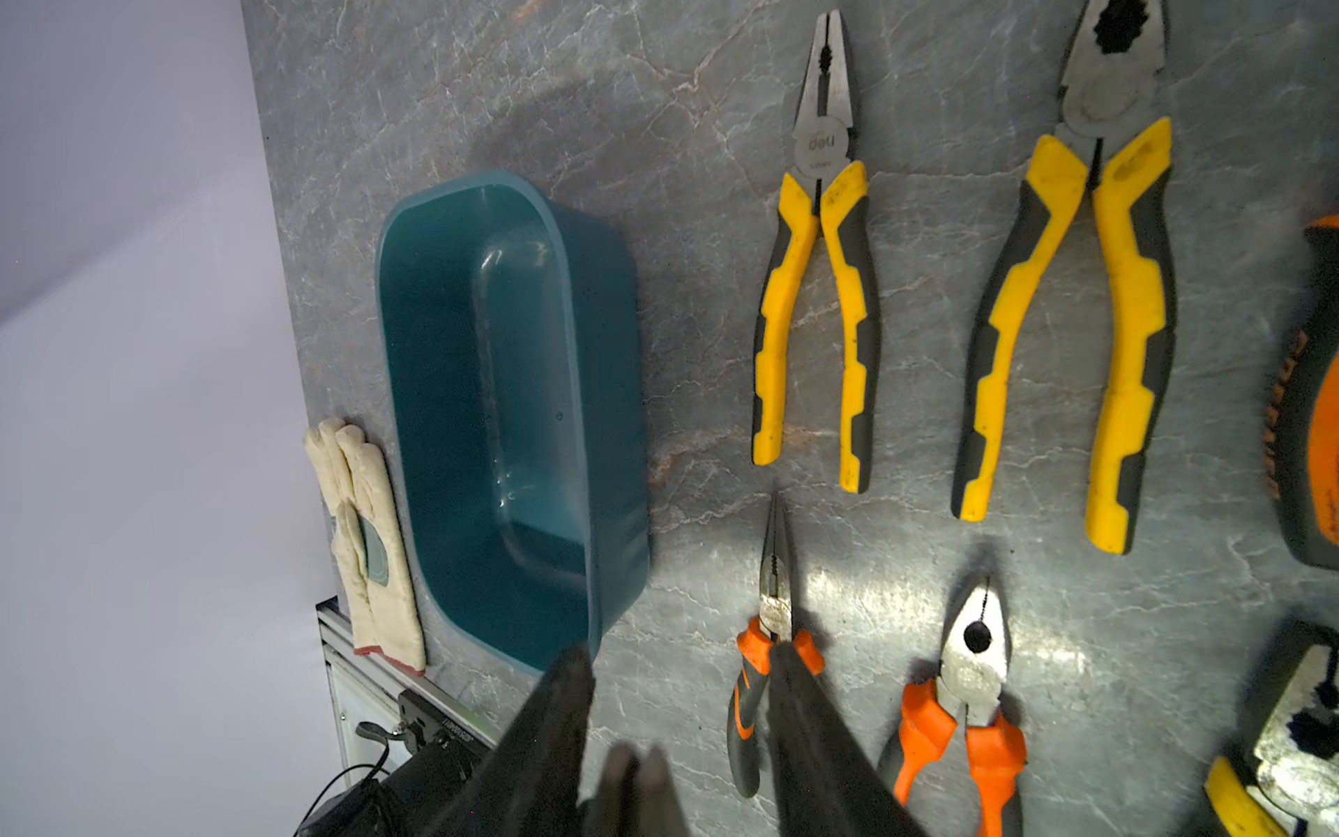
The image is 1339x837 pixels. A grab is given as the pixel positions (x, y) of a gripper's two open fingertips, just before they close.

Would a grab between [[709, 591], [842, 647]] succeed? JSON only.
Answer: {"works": false, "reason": "blocked"}

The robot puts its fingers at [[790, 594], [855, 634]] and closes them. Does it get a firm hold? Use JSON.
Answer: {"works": false, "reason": "finger_hits_object"}

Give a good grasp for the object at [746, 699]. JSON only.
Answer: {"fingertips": [[726, 624], [789, 660]]}

